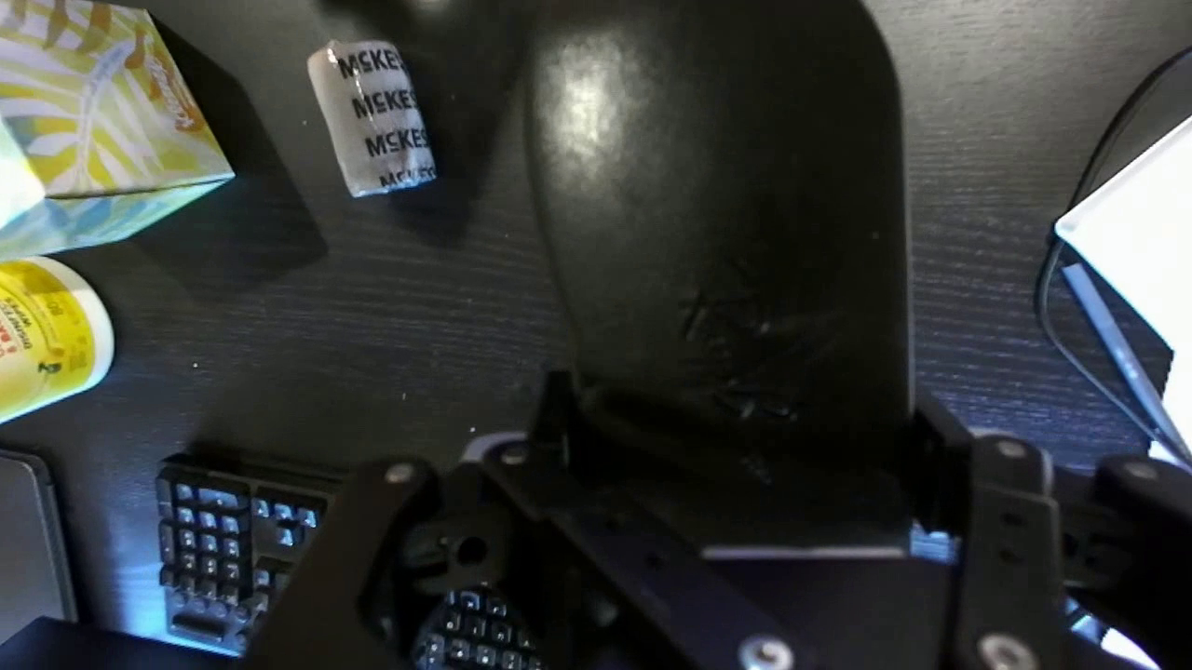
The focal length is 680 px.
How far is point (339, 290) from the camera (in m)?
0.453
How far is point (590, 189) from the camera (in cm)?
12.9
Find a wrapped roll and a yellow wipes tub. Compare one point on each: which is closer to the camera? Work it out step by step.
Wrapped roll: at (372, 115), depth ≈ 36.5 cm
Yellow wipes tub: at (47, 341), depth ≈ 45.6 cm
Depths: 36.5 < 45.6
Closer: wrapped roll
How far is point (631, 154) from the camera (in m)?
0.126
